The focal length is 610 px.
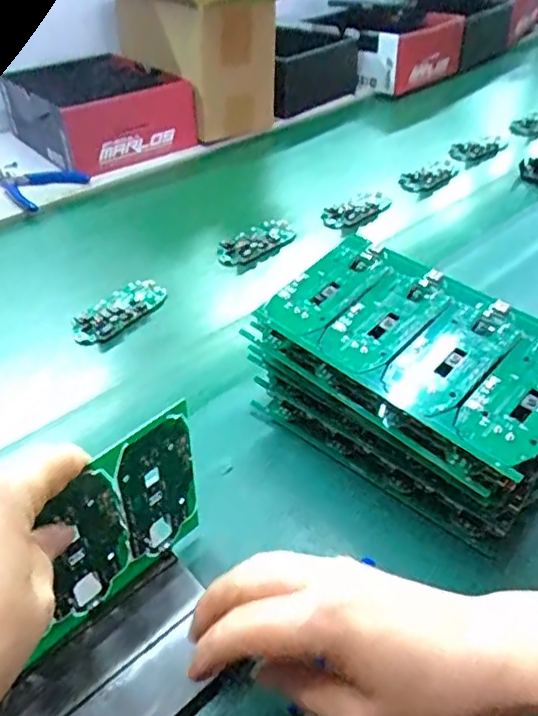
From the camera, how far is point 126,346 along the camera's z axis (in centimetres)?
82.2

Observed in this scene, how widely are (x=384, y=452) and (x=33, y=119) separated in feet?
2.14

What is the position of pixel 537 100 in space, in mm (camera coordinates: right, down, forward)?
(481, -462, 1096)

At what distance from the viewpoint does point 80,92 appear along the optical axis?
0.76 metres

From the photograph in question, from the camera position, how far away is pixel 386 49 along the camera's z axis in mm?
907

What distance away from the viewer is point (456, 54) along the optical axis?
0.98 m

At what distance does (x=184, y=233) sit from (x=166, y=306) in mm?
106

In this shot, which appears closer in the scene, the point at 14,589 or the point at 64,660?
the point at 14,589

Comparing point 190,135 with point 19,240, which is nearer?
point 19,240

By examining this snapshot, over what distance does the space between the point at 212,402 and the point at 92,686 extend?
0.21m

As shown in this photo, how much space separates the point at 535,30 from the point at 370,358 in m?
1.04

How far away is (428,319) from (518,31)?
37.54 inches

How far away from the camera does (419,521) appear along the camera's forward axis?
384mm

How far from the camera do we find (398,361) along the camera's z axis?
0.37 m

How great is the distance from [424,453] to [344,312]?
0.343 ft

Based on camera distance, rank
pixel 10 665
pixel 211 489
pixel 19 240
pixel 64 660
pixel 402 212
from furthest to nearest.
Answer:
pixel 402 212, pixel 19 240, pixel 211 489, pixel 64 660, pixel 10 665

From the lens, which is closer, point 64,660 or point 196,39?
point 64,660

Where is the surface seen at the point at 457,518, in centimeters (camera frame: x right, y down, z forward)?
(11.7, 10.0, 38.5)

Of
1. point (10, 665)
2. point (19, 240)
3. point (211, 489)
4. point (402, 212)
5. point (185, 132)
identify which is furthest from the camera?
point (402, 212)

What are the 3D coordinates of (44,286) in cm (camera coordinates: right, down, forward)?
(-28.2, -9.0, 75.7)

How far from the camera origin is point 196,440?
0.44 m

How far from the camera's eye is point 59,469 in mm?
245

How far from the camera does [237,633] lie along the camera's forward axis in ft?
0.85
